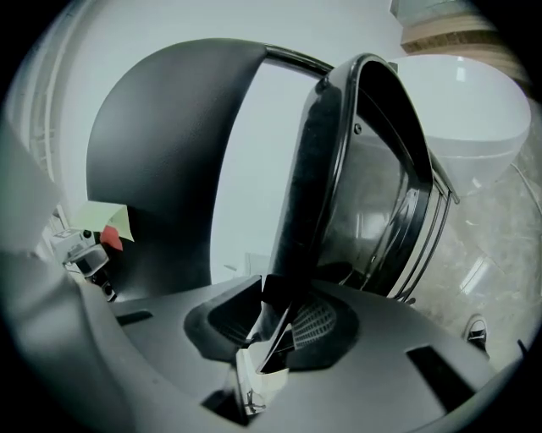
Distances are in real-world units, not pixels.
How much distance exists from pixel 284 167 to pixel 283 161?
0.107ft

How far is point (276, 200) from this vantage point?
731mm

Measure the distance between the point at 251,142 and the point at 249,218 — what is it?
42.4cm

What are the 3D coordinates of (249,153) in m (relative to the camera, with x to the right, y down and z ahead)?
(-0.106, -0.294, 0.591)

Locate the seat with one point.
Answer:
(322, 169)

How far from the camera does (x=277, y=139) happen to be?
579 millimetres

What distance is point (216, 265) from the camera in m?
0.892

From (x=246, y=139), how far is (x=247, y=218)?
0.439 metres

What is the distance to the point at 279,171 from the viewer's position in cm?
65.6

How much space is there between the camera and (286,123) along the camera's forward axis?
21.48 inches

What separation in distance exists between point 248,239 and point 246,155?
20.53 inches

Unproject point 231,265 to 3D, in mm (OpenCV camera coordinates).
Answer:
(-302, 407, 916)

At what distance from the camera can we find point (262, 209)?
74.4 cm

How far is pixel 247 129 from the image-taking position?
53.6 centimetres

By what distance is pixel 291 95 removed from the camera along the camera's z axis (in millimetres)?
484
